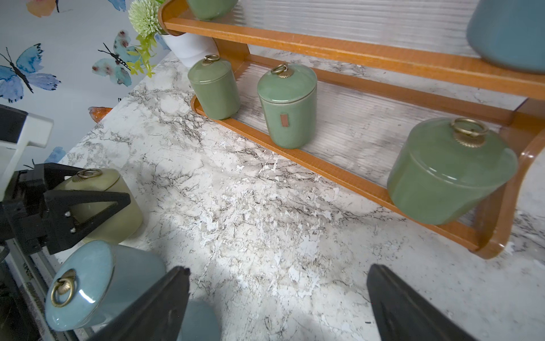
Q1. What's the depth of the cream-yellow canister located at x=105, y=179 in this frame?
A1. 10.2 inches, roughly.

Q2. What's the depth of the sage green canister located at x=455, y=162 in this frame?
A2. 6.1 inches, roughly.

Q3. What's the depth of the pale blue canister located at x=106, y=274 in this frame?
A3. 7.9 inches, roughly.

